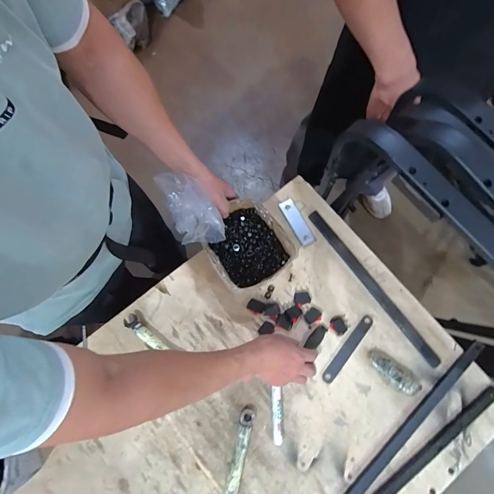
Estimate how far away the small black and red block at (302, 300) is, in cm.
63.5
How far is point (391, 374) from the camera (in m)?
0.583
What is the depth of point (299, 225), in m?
0.674
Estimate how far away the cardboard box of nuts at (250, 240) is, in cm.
61.3
